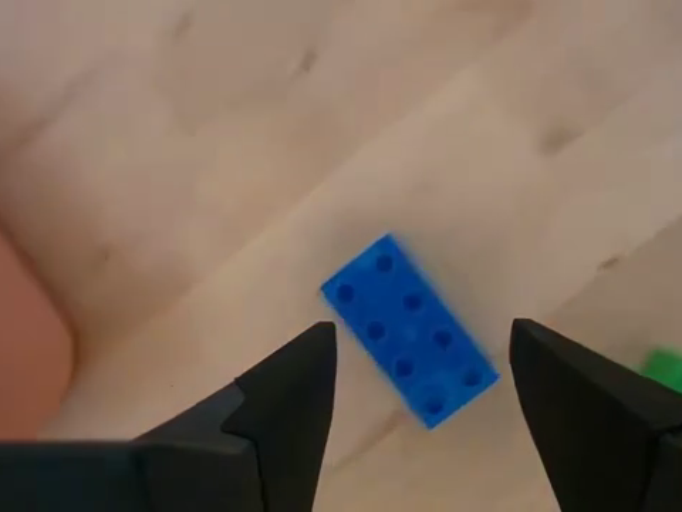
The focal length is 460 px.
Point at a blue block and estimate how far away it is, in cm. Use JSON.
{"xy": [409, 330], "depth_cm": 15.3}
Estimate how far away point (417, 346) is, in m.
0.153
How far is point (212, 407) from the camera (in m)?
0.065
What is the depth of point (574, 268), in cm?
17.4
